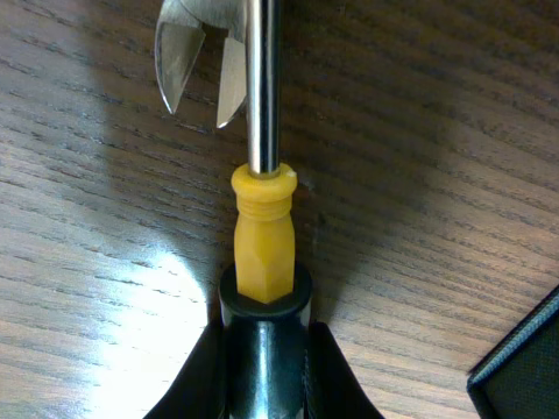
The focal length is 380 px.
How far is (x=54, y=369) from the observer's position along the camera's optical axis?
10.0 cm

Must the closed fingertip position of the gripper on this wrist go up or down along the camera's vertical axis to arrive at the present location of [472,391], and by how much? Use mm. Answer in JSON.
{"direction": "down", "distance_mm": 20}

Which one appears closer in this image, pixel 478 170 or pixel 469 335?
pixel 478 170

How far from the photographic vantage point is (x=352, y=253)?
8.5 cm

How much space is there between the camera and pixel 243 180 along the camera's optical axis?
0.07 metres

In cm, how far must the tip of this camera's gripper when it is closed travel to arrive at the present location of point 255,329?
2.4

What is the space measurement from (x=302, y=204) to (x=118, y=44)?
1.71 inches

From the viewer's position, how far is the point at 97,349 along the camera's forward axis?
0.319ft

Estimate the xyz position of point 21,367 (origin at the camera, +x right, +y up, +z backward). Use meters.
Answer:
(-0.069, -0.042, -0.099)

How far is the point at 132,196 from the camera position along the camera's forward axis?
0.07 metres

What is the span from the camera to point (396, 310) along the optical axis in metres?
0.10

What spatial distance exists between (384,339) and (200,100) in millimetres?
77

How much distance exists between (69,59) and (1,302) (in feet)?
0.20

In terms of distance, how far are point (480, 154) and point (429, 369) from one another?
0.223ft

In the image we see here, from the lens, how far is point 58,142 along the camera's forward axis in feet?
0.22

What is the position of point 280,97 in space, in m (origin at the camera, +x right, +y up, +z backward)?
(0.000, 0.018, -0.061)

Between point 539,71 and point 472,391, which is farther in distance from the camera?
point 472,391

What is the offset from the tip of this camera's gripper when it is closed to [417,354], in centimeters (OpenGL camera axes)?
(4.1, -0.7, -1.1)

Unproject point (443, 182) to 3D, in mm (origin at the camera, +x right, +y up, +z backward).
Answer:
(33, 6, -77)

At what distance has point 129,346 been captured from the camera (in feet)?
0.32

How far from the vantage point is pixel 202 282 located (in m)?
0.09

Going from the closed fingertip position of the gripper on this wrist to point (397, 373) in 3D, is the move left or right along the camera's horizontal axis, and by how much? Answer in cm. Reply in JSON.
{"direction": "right", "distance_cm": 3.7}

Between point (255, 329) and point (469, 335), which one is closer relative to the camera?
point (255, 329)
